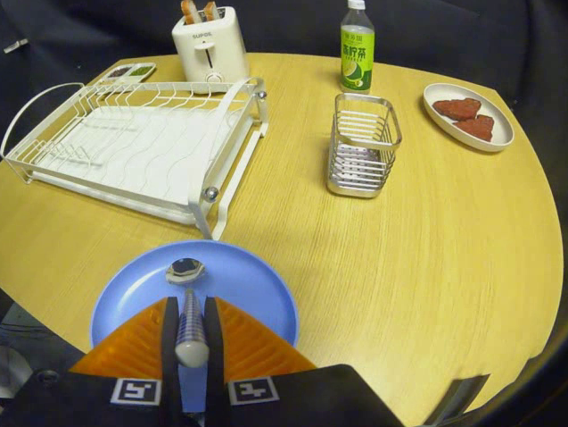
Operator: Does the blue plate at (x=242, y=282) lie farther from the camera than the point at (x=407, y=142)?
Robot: no
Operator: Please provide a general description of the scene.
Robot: A gripper with orange fingers holds a utensil over a blue plate on a light wooden table. A white dish rack and a toaster containing bread stand on the left side of the table. A metal wire basket, a green-labelled bottle and an off-white dish of reddish-brown food are also present.
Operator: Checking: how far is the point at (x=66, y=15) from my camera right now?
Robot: Maybe 21.5 inches.
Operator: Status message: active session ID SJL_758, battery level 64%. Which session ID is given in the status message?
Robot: The session ID given is SJL_758.
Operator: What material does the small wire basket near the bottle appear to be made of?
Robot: Metal.
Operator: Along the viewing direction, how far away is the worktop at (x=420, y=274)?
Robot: That's 11.0 inches.
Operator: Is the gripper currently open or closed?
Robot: Closed around an object.
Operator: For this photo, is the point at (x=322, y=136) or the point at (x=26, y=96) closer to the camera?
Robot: The point at (x=322, y=136) is nearer the lens.
